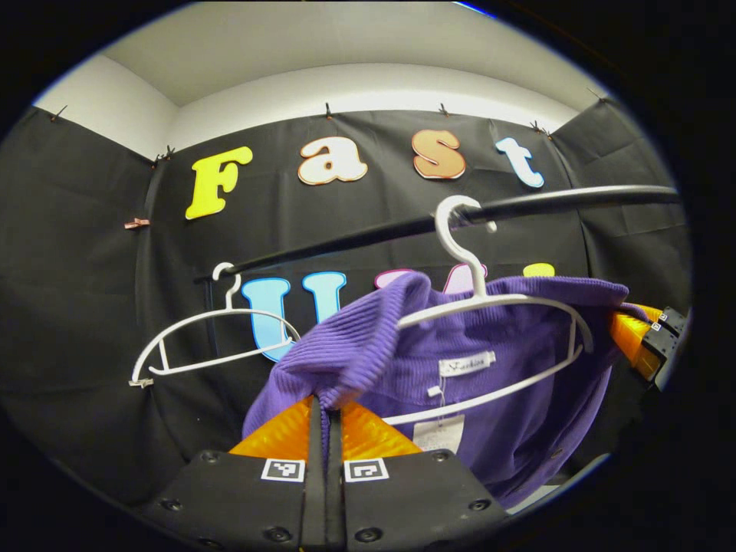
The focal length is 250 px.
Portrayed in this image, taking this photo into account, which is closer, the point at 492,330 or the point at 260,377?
the point at 492,330

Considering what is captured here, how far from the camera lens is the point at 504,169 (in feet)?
2.549

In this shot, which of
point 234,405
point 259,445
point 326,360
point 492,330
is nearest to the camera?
point 259,445

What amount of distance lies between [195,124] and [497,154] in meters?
1.547

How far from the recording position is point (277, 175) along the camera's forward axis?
0.758m

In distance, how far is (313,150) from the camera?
2.554 ft

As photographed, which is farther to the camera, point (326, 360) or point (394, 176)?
point (394, 176)

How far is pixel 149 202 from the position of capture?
70.8 cm

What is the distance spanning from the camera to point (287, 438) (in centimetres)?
8.2

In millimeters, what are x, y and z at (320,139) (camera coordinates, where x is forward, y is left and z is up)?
(787, 158, 589)

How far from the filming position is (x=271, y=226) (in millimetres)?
735

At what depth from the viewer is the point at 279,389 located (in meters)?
0.130

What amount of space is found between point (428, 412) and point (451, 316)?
0.282 ft

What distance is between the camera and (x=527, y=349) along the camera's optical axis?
181 millimetres

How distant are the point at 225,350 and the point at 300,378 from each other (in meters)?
0.739

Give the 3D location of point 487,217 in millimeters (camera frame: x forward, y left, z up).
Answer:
(176, -97, 52)

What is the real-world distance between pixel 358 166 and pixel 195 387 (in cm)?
111.0

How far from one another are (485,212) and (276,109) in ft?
3.943

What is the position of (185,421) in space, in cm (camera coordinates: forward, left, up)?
(62.5, 71.6, -69.5)

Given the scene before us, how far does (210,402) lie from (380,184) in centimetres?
109.8

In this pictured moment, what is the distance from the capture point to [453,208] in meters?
0.184

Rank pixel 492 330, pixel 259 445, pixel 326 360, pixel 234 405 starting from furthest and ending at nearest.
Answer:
pixel 234 405
pixel 492 330
pixel 326 360
pixel 259 445

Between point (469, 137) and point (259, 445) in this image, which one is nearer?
point (259, 445)
